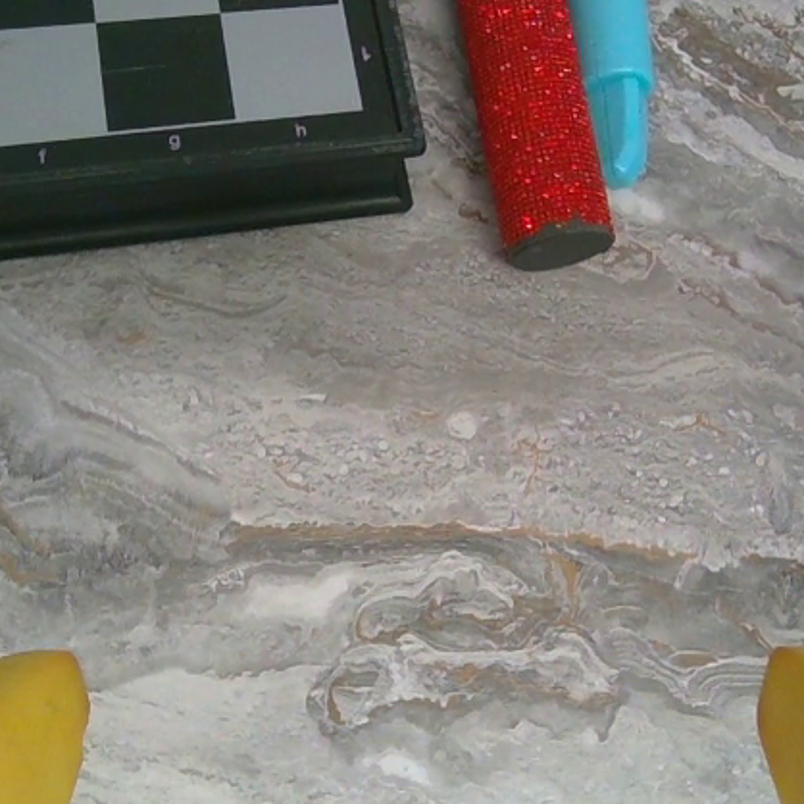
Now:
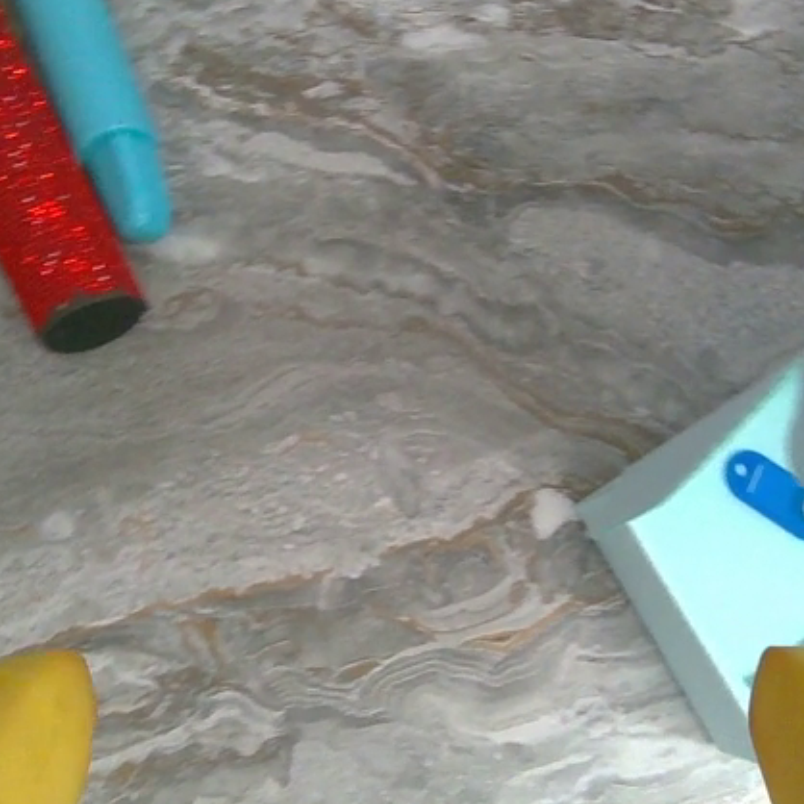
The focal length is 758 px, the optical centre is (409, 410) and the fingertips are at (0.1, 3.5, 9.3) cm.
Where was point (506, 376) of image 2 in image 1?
out of view
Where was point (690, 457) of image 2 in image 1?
out of view
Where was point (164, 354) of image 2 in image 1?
[592, 298]
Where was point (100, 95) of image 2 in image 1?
[623, 34]
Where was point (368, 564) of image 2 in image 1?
[728, 563]
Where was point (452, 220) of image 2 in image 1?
out of view
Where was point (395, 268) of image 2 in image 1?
out of view
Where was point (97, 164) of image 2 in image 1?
[600, 100]
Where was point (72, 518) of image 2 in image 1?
[476, 422]
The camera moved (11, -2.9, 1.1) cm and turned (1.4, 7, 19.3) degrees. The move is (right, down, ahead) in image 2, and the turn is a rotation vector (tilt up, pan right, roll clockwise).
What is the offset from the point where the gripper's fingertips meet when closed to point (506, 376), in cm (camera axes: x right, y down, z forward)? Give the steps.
Same point in image 1: out of view, so can't triangulate
Depth by eye ~ 30.4 cm
Right of the camera = (x - centre x) * depth / focal length = (506 - 409) * 30.4 / 758 = 3.9 cm
Down from the camera = (y - centre y) * depth / focal length = (376 - 410) * 30.4 / 758 = -1.4 cm
From the fingertips = (right, down, depth) - fingertips = (3.9, -1.4, 30.4) - (0.1, 3.5, 9.3) = (3.8, -4.9, 21.1) cm
Between the fingers? no
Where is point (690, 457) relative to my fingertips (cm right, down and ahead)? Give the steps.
Same point in image 1: out of view, so can't triangulate
Depth by eye ~ 18.7 cm
Right of the camera = (x - centre x) * depth / focal length = (690 - 409) * 18.7 / 758 = 6.9 cm
Down from the camera = (y - centre y) * depth / focal length = (457 - 410) * 18.7 / 758 = 1.2 cm
From the fingertips = (right, down, depth) - fingertips = (6.9, 1.2, 18.7) - (0.1, 3.5, 9.3) = (6.8, -2.3, 9.4) cm
Between the fingers? no
